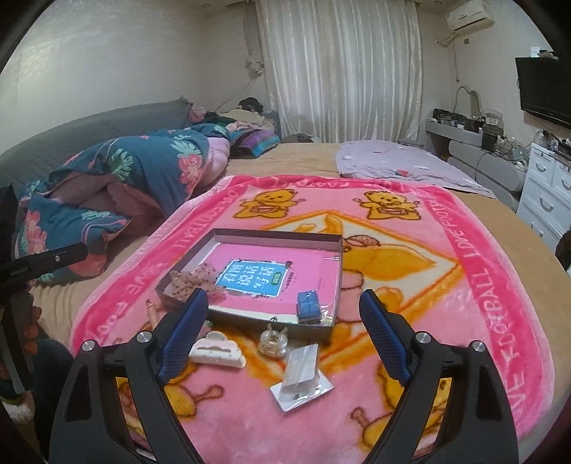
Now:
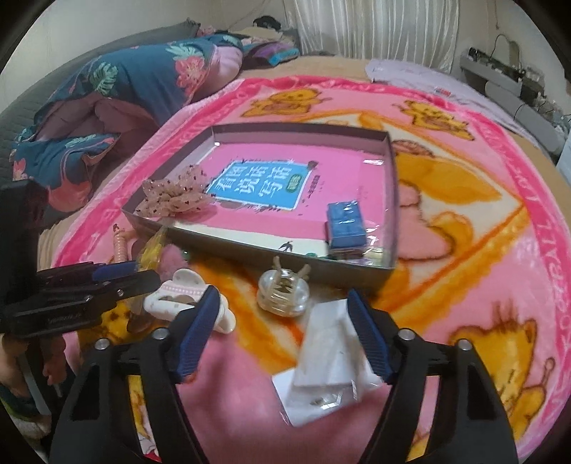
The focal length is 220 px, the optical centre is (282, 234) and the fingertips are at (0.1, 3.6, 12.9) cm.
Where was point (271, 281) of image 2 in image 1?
[267, 336]
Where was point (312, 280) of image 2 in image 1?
[289, 336]
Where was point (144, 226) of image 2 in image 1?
[173, 303]
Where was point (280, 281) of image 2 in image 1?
[271, 336]
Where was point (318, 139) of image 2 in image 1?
[292, 243]
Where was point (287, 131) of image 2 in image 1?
[270, 237]
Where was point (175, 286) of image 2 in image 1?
[208, 341]
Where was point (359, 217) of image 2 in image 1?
[316, 299]
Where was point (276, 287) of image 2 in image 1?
[270, 339]
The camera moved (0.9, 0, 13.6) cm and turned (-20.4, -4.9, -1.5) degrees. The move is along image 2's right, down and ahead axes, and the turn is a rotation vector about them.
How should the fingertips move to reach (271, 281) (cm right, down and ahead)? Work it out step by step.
In image 1: (267, 336)
Lens distortion: too large to triangulate
Depth ≈ 14.1 cm
Right of the camera = (x - centre x) · depth / focal length = (271 - 282) · 14.1 / 220 = -0.7 cm
Down from the camera = (y - centre y) · depth / focal length = (281 - 234) · 14.1 / 220 = 3.0 cm
From the fingertips = (right, down, depth) - fingertips = (-0.7, 3.0, 14.1) - (0.1, 3.6, 12.9) = (-0.8, -0.6, 1.2) cm
Would the fingertips close on that exact spot? maybe
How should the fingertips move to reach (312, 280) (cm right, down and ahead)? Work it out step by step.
In image 1: (289, 336)
Lens distortion: too large to triangulate
Depth ≈ 16.9 cm
Right of the camera = (x - centre x) · depth / focal length = (312 - 282) · 16.9 / 220 = 2.3 cm
Down from the camera = (y - centre y) · depth / focal length = (280 - 234) · 16.9 / 220 = 3.5 cm
From the fingertips = (right, down, depth) - fingertips = (2.3, 3.5, 16.9) - (0.1, 3.6, 12.9) = (2.2, -0.1, 4.0) cm
Would the fingertips close on that exact spot? no
